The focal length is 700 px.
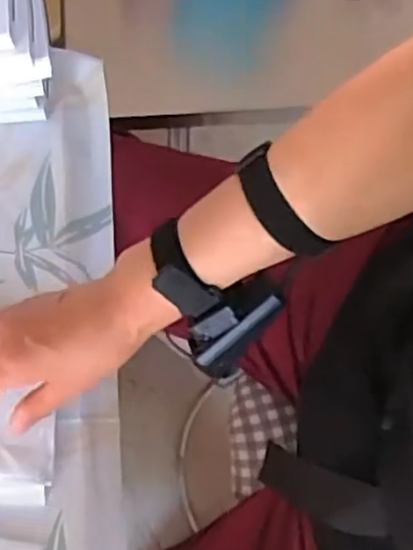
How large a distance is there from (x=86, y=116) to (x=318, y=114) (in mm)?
300

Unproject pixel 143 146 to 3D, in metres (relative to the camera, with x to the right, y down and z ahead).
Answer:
(-0.062, -0.124, 0.663)

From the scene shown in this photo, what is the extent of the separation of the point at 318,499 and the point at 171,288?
156mm

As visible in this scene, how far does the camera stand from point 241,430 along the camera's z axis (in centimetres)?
63.7

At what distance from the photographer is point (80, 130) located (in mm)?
629

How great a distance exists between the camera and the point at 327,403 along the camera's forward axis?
0.487 m

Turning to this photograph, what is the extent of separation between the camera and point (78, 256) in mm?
591

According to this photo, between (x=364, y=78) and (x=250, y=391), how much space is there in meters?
0.348

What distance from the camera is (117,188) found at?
2.078ft

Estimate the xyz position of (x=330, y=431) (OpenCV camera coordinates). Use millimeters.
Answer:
(77, 100, 462)

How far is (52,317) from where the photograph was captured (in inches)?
17.94

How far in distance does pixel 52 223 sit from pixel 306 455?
0.934ft

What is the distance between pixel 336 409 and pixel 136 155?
31.0 cm

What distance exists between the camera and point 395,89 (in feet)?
1.213

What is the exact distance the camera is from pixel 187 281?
43.0cm

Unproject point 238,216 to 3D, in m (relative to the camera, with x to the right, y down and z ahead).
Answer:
(0.018, -0.035, 0.423)

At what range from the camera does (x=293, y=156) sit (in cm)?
39.6
